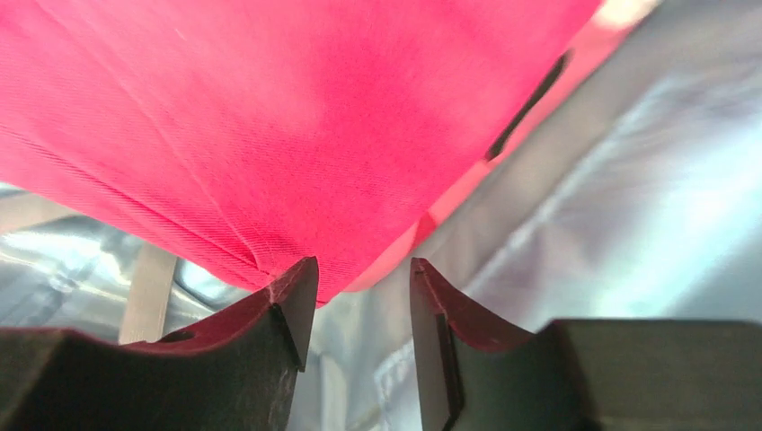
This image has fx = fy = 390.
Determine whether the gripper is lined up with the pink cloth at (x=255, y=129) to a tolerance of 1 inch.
No.
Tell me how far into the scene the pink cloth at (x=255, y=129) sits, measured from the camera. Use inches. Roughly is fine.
Roughly 7 inches.
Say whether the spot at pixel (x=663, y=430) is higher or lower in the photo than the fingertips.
Lower.
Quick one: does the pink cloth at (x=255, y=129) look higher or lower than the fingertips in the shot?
Higher.
